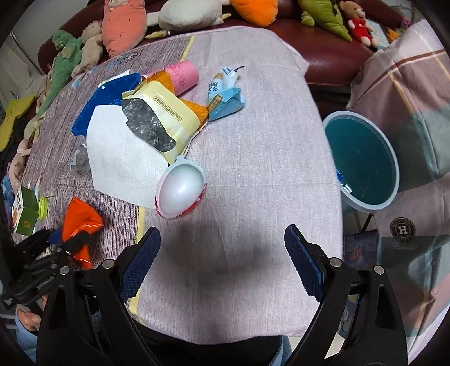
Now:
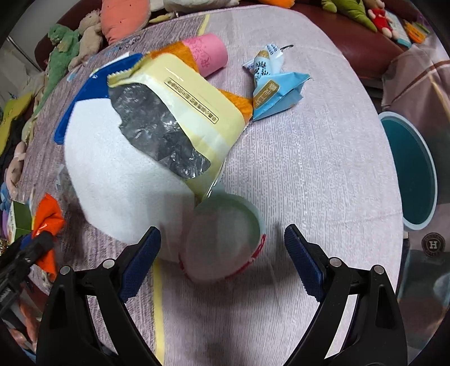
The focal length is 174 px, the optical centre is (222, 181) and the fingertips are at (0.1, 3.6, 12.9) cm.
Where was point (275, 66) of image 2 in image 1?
[229, 82]
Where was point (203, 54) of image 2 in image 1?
[181, 77]
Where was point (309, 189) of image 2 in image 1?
[243, 161]
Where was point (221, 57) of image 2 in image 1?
[193, 78]
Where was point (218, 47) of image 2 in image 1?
[191, 71]
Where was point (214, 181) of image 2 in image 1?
[179, 155]
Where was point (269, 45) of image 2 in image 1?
[225, 68]
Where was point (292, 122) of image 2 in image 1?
[237, 121]
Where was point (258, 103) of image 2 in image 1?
[210, 109]
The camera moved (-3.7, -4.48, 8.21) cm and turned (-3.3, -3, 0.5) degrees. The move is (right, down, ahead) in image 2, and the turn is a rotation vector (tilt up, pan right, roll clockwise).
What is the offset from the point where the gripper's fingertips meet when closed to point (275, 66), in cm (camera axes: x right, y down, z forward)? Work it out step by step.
In image 1: (229, 82)
Lens distortion: too large to triangulate
Depth ≈ 15.5 cm
Right of the camera ≈ 5.9 cm
Down from the camera ≈ -12.8 cm
Offset = (right, down, depth) - fingertips = (5.9, -12.8, 15.5) - (0.1, 3.6, 12.9) = (5.8, -16.4, 2.6) cm
Between the fingers? no
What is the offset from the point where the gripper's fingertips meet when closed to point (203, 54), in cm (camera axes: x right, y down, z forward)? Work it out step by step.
In image 1: (181, 77)
Lens distortion: too large to triangulate
Depth ≈ 15.4 cm
Right of the camera ≈ -2.1 cm
Down from the camera ≈ -14.1 cm
Offset = (right, down, depth) - fingertips = (-2.1, -14.1, 15.4) - (0.1, 3.6, 12.9) = (-2.2, -17.7, 2.5) cm
Between the fingers? no
